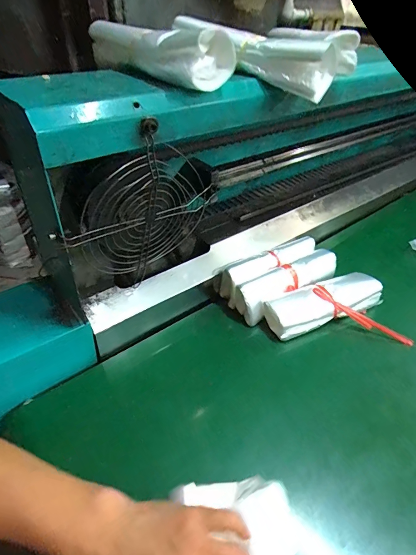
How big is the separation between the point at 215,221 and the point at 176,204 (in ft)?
0.509

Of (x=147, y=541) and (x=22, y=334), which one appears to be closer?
(x=147, y=541)

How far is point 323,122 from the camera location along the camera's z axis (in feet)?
1.840

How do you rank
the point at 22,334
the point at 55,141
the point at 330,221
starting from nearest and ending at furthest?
the point at 55,141, the point at 22,334, the point at 330,221

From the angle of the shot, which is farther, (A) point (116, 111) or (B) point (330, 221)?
(B) point (330, 221)

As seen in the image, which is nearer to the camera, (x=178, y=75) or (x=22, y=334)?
(x=178, y=75)

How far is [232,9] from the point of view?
1257 mm

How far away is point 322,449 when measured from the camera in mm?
430

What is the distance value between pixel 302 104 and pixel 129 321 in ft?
1.247

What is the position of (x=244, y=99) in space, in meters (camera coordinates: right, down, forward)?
(0.042, -0.207, 0.408)

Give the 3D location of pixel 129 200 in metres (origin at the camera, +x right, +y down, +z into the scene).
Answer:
(-0.084, -0.082, 0.374)

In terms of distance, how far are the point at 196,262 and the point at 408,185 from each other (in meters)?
0.628

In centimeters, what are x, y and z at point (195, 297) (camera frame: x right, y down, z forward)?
(-2.2, 3.4, 58.6)

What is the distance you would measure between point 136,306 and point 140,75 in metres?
0.299

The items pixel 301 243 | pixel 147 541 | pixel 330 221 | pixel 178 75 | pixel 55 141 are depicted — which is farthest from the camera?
pixel 330 221

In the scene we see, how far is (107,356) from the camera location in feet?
1.688

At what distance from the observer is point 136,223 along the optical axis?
40.8 centimetres

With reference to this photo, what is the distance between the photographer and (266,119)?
1.468 ft

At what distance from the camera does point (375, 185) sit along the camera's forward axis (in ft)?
2.653

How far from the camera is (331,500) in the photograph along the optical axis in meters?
0.383

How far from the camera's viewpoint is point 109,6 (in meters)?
1.055

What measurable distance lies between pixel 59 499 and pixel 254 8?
153.8cm

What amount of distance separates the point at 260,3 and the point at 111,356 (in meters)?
1.363
